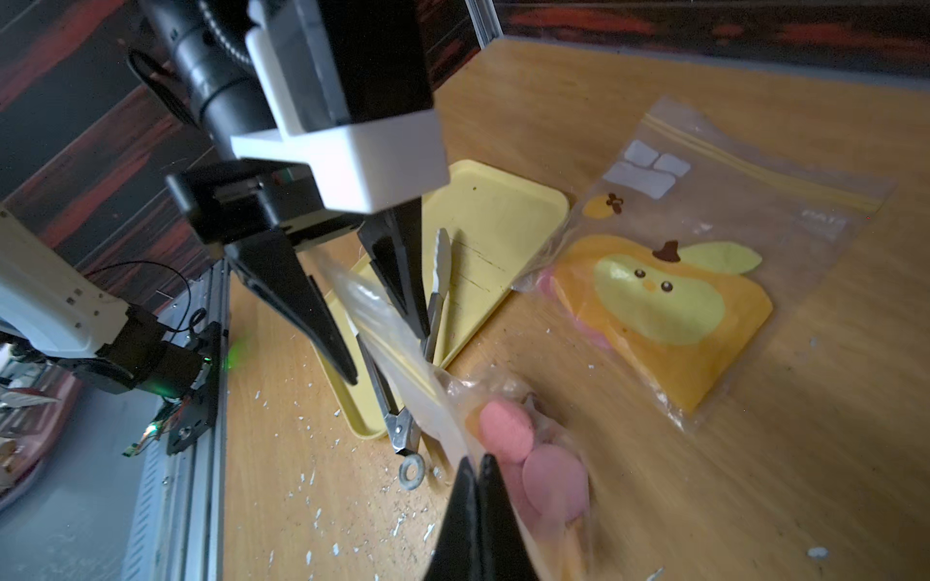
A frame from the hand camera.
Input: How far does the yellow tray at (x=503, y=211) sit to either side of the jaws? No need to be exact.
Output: 0.03 m right
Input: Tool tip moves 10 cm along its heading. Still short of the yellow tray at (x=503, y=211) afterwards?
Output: yes
